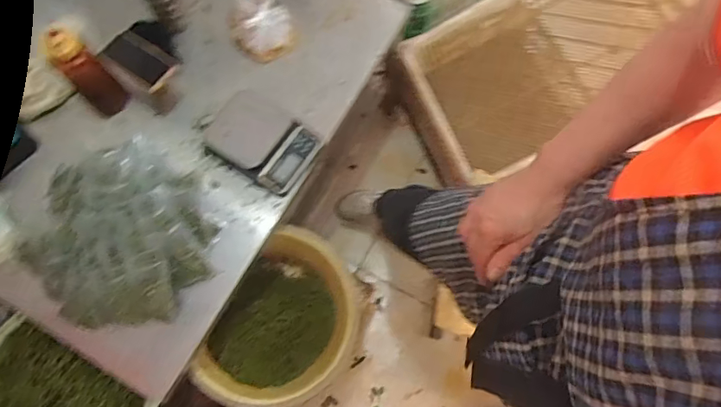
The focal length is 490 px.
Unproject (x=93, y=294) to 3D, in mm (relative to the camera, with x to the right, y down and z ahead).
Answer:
(-476, 163, 866)

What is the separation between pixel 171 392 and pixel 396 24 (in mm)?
942

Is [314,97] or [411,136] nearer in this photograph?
[314,97]

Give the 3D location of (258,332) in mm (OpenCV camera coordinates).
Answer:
(-232, 294, 1109)

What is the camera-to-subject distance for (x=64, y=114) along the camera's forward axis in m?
1.105

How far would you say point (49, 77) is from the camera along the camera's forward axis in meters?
1.101

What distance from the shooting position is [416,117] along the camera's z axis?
1.619 meters

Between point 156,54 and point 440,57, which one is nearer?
point 156,54

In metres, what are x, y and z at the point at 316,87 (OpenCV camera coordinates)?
(-0.102, -0.270, 1.136)

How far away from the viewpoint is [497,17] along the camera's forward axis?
141.1 cm

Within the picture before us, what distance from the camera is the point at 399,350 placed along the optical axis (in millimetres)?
1353

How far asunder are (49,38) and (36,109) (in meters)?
0.245

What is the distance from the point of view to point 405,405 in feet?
4.318

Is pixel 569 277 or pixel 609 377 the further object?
pixel 569 277

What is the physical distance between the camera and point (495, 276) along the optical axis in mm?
498

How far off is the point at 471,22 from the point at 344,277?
0.822 m

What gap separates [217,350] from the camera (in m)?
1.071

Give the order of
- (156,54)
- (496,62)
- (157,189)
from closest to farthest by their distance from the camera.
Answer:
(157,189)
(156,54)
(496,62)

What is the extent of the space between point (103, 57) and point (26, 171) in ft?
1.007

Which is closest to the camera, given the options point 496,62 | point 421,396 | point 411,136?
point 421,396

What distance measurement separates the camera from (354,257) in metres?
1.475

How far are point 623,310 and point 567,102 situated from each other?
122.6cm

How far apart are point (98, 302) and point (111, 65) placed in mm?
536
